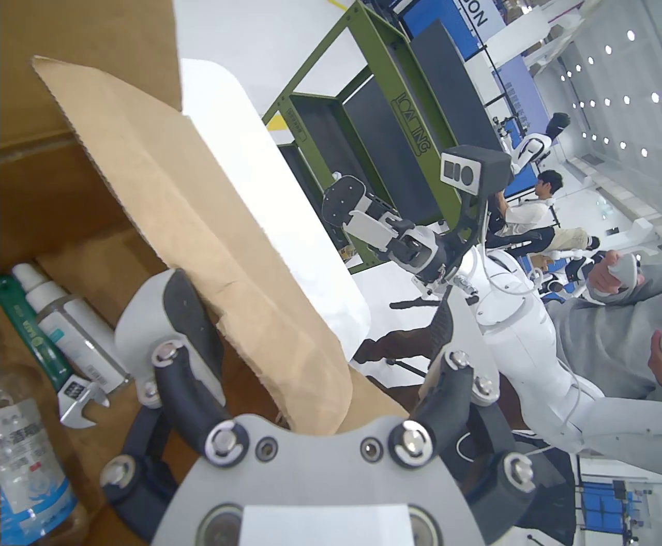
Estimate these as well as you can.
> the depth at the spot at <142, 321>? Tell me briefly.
Around 0.080 m.
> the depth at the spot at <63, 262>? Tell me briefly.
Around 0.226 m.
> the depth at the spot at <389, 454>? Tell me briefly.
Around 0.055 m.
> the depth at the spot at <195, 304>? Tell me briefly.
Around 0.101 m.
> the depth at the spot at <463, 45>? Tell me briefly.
Around 2.861 m.
